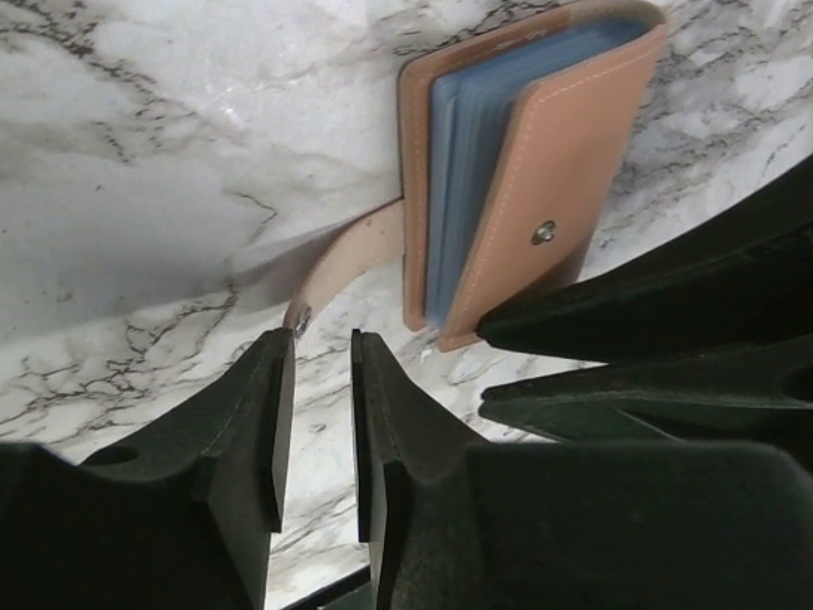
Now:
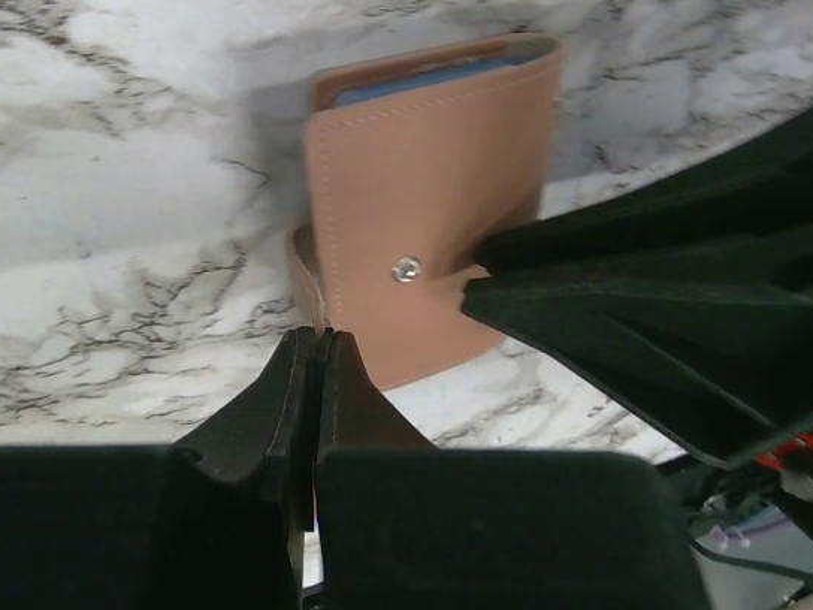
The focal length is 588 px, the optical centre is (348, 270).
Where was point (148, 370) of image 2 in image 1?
[113, 422]
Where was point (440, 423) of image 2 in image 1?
hidden
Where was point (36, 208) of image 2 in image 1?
[18, 243]
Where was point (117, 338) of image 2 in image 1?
[84, 389]
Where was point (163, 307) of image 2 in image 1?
[142, 352]
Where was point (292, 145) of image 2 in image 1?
[304, 180]
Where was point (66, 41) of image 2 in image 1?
[91, 51]
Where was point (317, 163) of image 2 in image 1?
moved
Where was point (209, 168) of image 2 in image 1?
[220, 201]
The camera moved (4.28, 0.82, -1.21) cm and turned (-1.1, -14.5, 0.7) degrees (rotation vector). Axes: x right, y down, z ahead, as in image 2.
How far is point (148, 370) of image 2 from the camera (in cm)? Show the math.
In image 1: (113, 422)
Lens distortion: small
With the camera's turn undone = (113, 422) rotated by (1.1, 14.5, -0.7) degrees = (275, 403)
Disparity in x = 275 − 148 = 127 px
Pixels from centre = 275 − 348 = -73 px
Depth = (focal length × move right − pixels from centre × move ahead) ÷ disparity = (588 × 4.28 − (-73) × (-1.21)) ÷ 127 = (2516.64 − 88.33) ÷ 127 = 2428.31 ÷ 127 = 19.1 cm
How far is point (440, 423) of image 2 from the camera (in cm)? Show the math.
In image 1: hidden, so can't triangulate
Depth ≈ 27.1 cm
